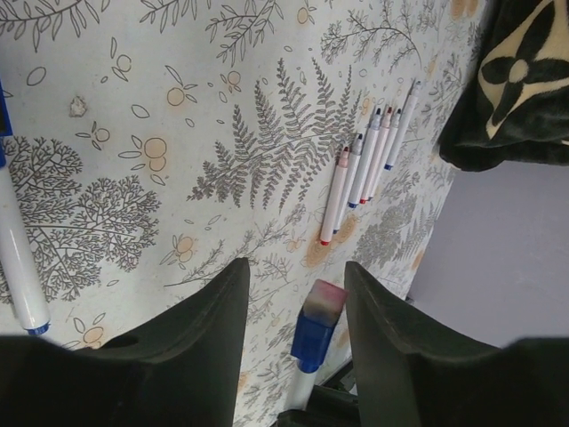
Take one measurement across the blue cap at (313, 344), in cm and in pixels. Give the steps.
Real span ≈ 1.2 cm
Opposite edges: (293, 338), (326, 349)
Span in pixels = √((326 − 293)² + (349 − 338)²) = 35 px
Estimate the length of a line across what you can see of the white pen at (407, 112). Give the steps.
Real span ≈ 8.3 cm
Opposite edges: (388, 169), (418, 81)
Span in pixels = √((418 − 388)² + (169 − 81)²) = 93 px
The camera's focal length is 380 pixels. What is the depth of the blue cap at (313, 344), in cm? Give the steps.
Depth = focal length × real span ÷ span in pixels = 380 × 1.2 ÷ 35 = 13.0 cm
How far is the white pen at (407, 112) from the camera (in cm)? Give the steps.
Depth = focal length × real span ÷ span in pixels = 380 × 8.3 ÷ 93 = 33.9 cm
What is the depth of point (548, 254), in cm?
61.6
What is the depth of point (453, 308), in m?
0.734
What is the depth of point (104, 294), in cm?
17.9
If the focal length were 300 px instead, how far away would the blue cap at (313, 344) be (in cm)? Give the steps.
Depth = focal length × real span ÷ span in pixels = 300 × 1.2 ÷ 35 = 10.3 cm
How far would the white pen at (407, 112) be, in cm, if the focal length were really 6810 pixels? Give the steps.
Depth = focal length × real span ÷ span in pixels = 6810 × 8.3 ÷ 93 = 607.8 cm
